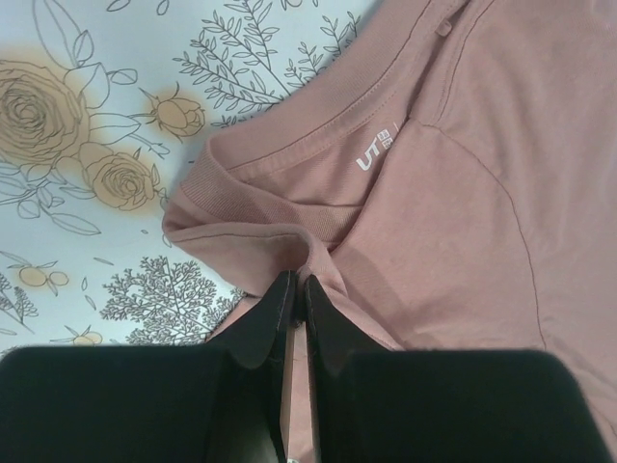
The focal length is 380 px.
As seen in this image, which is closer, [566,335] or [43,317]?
[43,317]

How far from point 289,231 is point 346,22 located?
0.088m

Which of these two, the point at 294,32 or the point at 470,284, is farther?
the point at 470,284

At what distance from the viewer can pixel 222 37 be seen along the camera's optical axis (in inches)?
5.73

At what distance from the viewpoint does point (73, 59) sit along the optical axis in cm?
13.9

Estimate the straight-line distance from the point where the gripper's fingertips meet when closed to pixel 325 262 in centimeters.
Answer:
1.7

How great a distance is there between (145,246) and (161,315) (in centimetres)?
4.5

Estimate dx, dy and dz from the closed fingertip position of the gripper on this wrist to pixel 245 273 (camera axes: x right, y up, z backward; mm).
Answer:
(-26, -1, -35)

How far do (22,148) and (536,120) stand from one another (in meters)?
0.236

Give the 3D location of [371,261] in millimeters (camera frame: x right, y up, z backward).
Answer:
(39, -15, -210)

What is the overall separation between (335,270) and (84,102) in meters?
0.123

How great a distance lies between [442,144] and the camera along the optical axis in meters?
0.184

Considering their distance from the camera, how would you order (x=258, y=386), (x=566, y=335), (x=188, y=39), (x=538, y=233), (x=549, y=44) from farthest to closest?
1. (x=566, y=335)
2. (x=538, y=233)
3. (x=549, y=44)
4. (x=188, y=39)
5. (x=258, y=386)

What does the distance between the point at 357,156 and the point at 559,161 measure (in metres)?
0.118

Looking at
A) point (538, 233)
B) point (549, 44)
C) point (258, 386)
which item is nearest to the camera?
point (258, 386)

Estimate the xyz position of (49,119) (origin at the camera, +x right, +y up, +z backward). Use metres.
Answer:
(-0.099, 0.046, -0.147)

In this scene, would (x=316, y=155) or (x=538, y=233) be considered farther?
(x=538, y=233)

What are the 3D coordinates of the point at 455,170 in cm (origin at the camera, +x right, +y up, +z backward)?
(7.9, 3.3, -19.3)

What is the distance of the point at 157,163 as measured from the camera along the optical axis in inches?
6.49

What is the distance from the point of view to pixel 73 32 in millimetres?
135

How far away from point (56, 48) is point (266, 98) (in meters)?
0.079

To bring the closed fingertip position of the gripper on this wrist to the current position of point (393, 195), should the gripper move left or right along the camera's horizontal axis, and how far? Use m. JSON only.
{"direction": "right", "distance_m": 0.048}

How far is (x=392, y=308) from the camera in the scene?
233 millimetres

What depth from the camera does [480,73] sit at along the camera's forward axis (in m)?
0.173

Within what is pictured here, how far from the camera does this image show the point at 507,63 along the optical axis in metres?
0.173

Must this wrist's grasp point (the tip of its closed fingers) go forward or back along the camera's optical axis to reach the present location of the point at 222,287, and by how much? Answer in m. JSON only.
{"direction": "forward", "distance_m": 0.057}

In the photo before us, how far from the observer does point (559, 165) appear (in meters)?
0.205
